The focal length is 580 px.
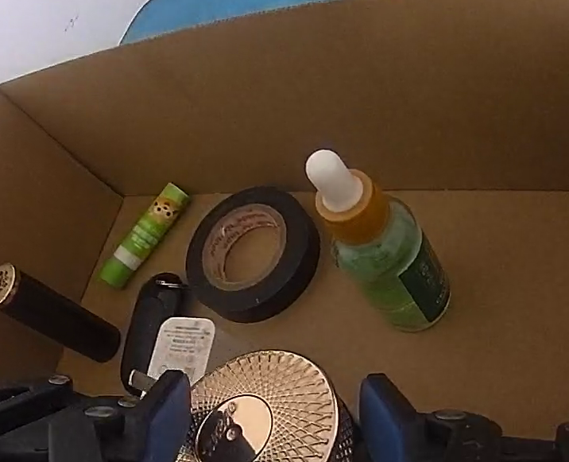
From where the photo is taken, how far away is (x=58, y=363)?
0.33 m

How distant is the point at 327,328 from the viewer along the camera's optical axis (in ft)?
0.85

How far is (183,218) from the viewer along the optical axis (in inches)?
13.07

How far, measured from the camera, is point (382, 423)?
108mm

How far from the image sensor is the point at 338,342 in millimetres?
253

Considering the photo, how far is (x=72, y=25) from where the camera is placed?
0.99m

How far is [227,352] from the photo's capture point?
0.28 metres

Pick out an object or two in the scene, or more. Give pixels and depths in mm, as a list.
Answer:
- gold patterned lid (256,453): 131 mm
- open cardboard box (343,79): 219 mm

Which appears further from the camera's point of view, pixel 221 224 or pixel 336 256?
pixel 221 224

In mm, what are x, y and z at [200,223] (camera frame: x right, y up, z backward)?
(-43, 4, -303)

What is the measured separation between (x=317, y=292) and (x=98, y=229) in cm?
15.4

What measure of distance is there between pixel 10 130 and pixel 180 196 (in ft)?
0.34

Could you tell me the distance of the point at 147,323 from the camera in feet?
0.95

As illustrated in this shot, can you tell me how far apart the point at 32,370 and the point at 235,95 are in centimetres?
19.4

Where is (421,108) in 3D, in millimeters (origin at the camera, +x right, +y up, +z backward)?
(52, 47, -220)

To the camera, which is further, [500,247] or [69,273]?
[69,273]

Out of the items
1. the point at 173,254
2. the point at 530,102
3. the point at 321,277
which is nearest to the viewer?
the point at 530,102

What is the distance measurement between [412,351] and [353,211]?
3.30 inches
